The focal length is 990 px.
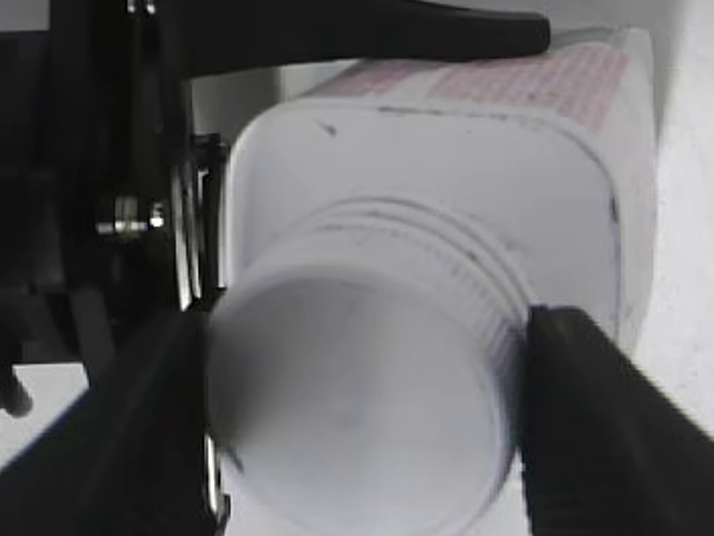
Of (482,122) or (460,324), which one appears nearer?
(460,324)

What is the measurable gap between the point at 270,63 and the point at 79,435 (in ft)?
0.340

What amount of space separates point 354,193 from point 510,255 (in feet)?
0.076

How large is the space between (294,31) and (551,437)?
99 millimetres

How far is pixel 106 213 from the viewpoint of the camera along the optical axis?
17.6cm

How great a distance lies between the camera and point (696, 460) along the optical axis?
8.5 cm

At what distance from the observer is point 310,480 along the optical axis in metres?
0.125

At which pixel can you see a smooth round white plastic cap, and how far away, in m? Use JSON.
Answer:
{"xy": [359, 419], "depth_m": 0.120}

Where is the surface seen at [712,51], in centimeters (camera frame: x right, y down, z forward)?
(7.4, -4.5, 20.3)

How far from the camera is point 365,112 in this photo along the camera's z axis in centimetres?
13.7

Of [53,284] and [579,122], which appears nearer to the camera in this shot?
[579,122]

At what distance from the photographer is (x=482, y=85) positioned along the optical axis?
0.494 feet

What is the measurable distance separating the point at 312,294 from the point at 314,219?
0.015 meters

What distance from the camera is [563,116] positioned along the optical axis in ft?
0.441

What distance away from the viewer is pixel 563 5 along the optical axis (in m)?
0.209

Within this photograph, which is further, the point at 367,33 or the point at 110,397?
the point at 367,33

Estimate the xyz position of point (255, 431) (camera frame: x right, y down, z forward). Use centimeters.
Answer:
(-1.2, 2.0, 12.5)

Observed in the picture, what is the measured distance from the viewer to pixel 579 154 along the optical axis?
13.0 centimetres
